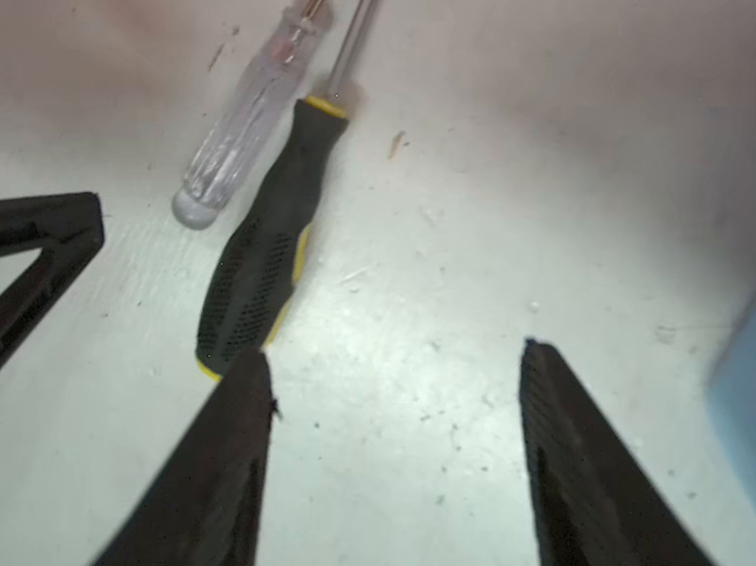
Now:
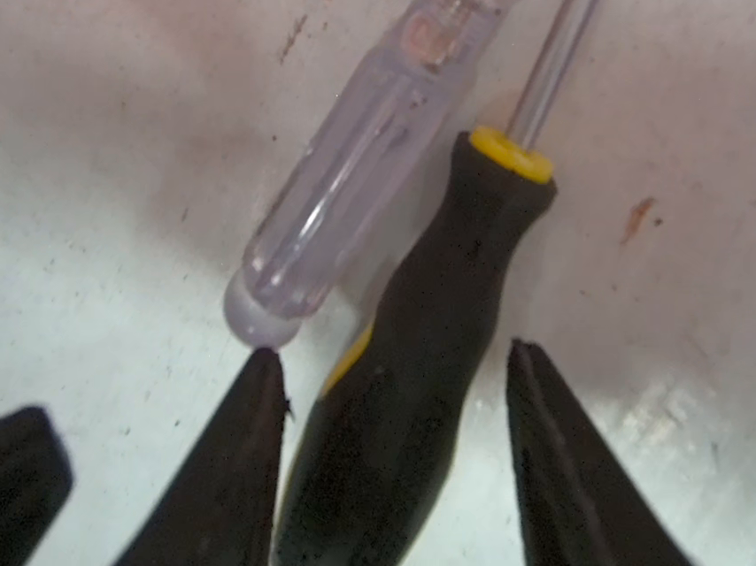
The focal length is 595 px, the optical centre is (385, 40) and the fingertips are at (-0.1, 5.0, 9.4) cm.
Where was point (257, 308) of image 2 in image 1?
[193, 203]
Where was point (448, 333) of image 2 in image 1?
[290, 194]
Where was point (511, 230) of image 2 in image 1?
[326, 141]
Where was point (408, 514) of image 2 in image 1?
[271, 297]
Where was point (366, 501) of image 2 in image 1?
[246, 286]
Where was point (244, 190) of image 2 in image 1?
[185, 148]
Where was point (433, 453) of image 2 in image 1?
[284, 260]
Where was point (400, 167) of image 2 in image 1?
[267, 124]
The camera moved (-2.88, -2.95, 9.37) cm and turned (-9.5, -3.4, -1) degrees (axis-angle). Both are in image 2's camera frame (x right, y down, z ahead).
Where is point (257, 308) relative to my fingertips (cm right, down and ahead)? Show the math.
Match in image 1: (193, 203)
Lens distortion: small
Without the rotation = (193, 203) rotated by (9.5, 3.4, 1) degrees = (235, 96)
Parallax in y = 96 - 308 = -212 px
Pixels from centre = 96 - 40 = 56 px
Depth = (focal length · move down - pixels from centre · move ahead) / parallax = (595 · (-2.95) - 56 · 9.37) / (-212) = (-1755.25 - 524.72) / (-212) = -2279.97 / (-212) = 10.8 cm
Right of the camera ≈ -2.3 cm
Down from the camera ≈ 4.5 cm
From the fingertips = (right, down, depth) - fingertips = (-2.3, 4.5, 10.8) - (-0.1, 5.0, 9.4) = (-2.2, -0.5, 1.4) cm
Between the fingers? maybe
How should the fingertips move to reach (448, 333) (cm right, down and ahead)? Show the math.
Match in image 1: (290, 194)
Lens distortion: small
Without the rotation = (290, 194) rotated by (9.5, 3.4, 1) degrees = (326, 90)
Parallax in y = 90 - 333 = -243 px
Pixels from centre = 90 - 40 = 50 px
Depth = (focal length · move down - pixels from centre · move ahead) / parallax = (595 · (-2.95) - 50 · 9.37) / (-243) = (-1755.25 - 468.5) / (-243) = -2223.75 / (-243) = 9.2 cm
Right of the camera ≈ 1.0 cm
Down from the camera ≈ 4.2 cm
From the fingertips = (right, down, depth) - fingertips = (1.0, 4.2, 9.2) - (-0.1, 5.0, 9.4) = (1.1, -0.8, -0.2) cm
Between the fingers? yes
